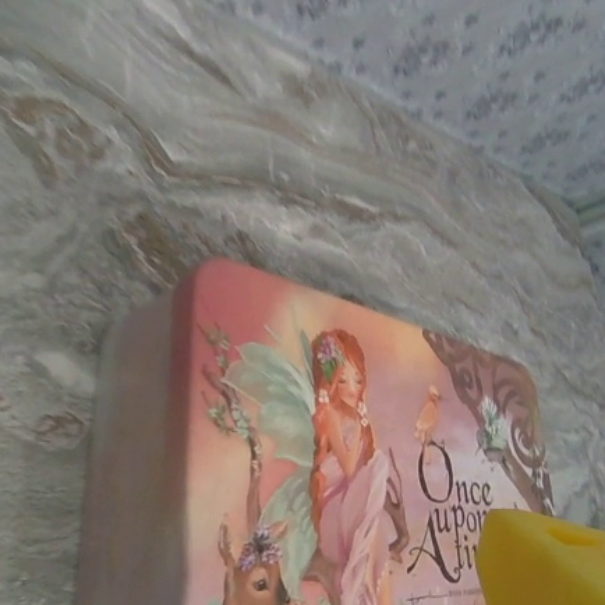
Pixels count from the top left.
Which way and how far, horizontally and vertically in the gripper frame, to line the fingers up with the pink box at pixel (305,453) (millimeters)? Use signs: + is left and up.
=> -28, -55
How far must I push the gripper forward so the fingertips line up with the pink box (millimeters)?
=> 95
